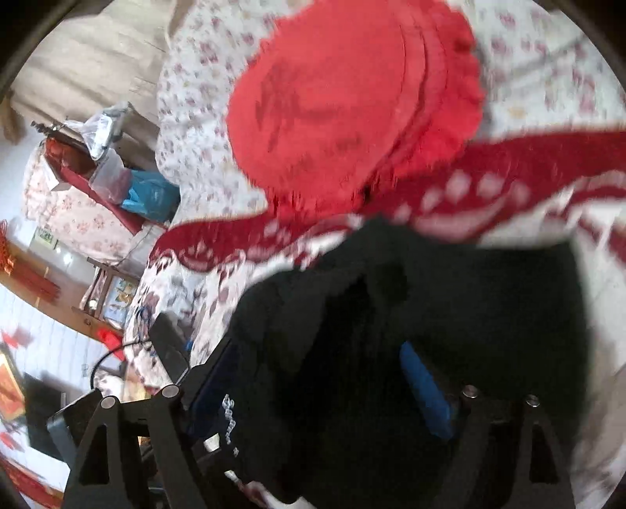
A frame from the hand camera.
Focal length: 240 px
Need the closer of the spot at (202, 241) and the spot at (157, 402) to the camera.
the spot at (157, 402)

what depth is the spot at (413, 313) at
In meters, please. Roughly is fine.
0.13 metres

Which object has the greater depth, the spot at (445, 132) or the spot at (319, 154)?
the spot at (319, 154)

Estimate how far from the lens the spot at (160, 281) is. In meters, please. Roughly is fine.
0.51 metres

Report the depth value at the spot at (246, 199). In meters, please. Roughly is fine.
0.53 metres

Distance, the spot at (445, 132) to the spot at (160, 281), in meters? Roughly is fine.
0.63 metres

